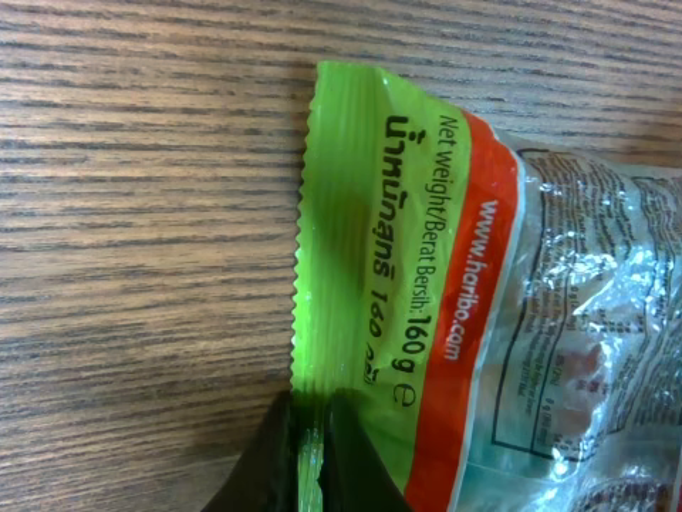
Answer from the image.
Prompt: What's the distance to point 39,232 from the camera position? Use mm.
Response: Point 39,232 lies at roughly 70mm from the camera.

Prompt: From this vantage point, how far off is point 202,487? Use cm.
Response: Measured from the camera, point 202,487 is 9.4cm away.

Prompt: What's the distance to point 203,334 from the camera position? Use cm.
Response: Measured from the camera, point 203,334 is 8.5cm away.

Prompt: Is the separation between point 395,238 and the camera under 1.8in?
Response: Nope

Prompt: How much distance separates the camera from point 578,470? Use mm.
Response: Looking through the camera, point 578,470 is about 96mm away.

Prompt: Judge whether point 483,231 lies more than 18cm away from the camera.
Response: Nope

